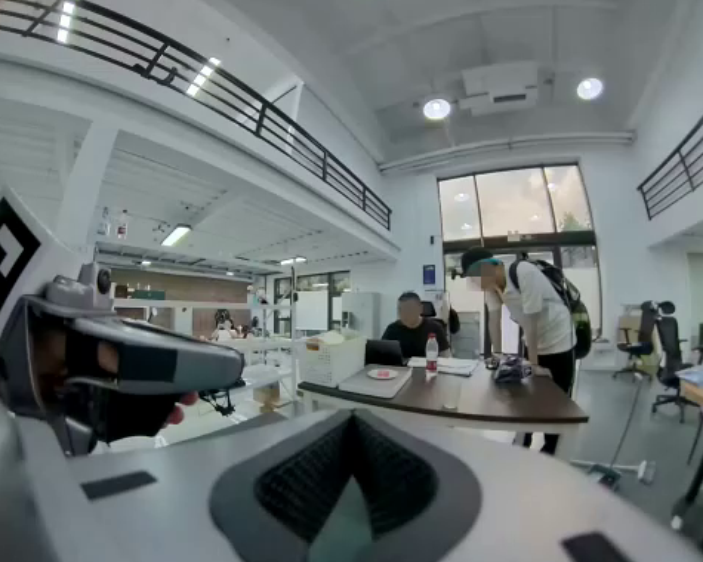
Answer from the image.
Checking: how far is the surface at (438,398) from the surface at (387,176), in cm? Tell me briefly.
Measured point to point, the surface at (438,398) and the surface at (387,176) are 549.5 centimeters apart.

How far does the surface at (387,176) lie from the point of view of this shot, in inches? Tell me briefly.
In camera coordinates, the surface at (387,176) has a depth of 208.5 inches.

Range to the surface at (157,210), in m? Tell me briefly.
In this image, the depth of the surface at (157,210) is roughly 2.509 meters.

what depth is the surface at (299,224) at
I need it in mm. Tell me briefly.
From the viewpoint of this photo, the surface at (299,224) is 3554 millimeters away.

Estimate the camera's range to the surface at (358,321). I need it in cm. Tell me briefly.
Looking through the camera, the surface at (358,321) is about 479.8 centimeters away.

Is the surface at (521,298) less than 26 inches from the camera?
no

